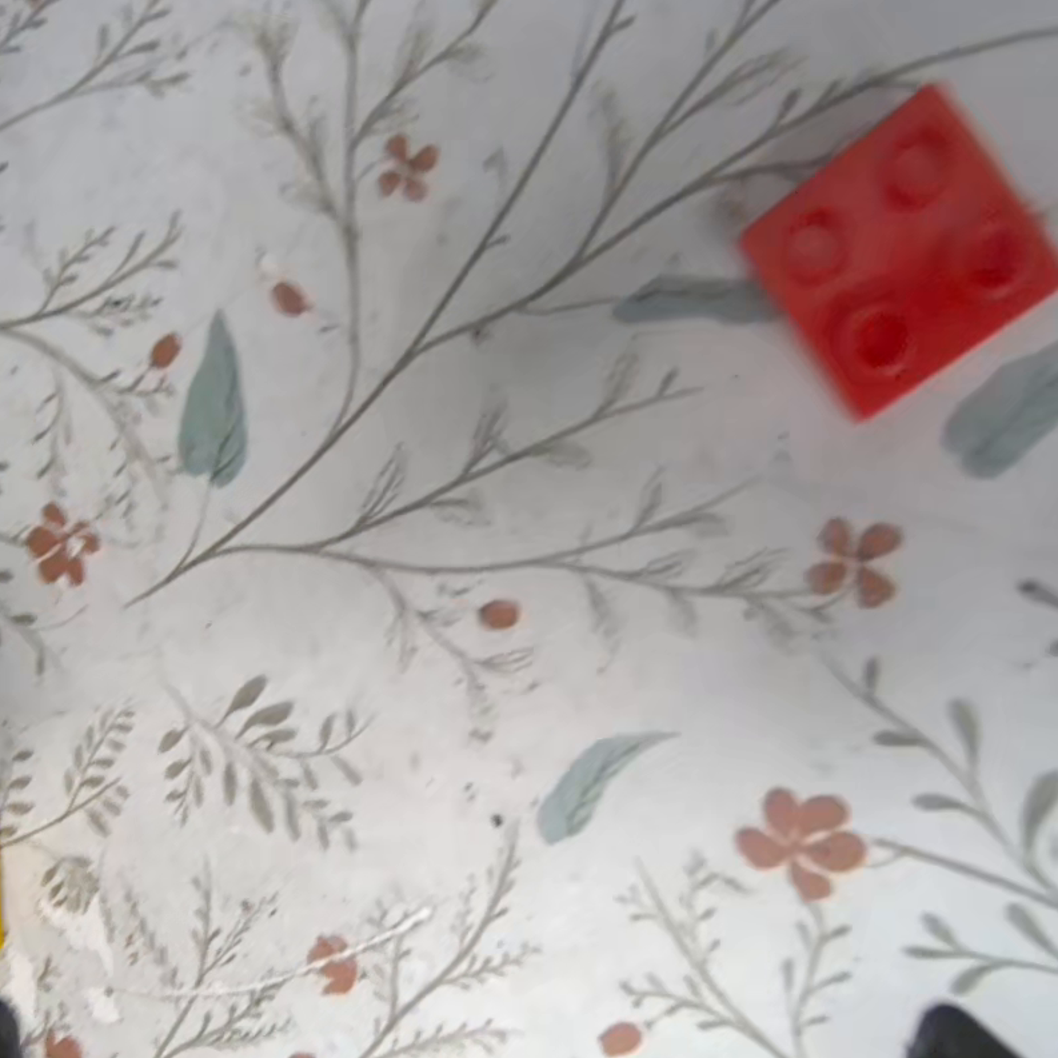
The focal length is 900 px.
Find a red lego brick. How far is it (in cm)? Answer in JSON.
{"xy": [906, 259], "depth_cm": 12.6}
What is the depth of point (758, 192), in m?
0.15
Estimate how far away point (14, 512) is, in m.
0.21
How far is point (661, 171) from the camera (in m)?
0.15
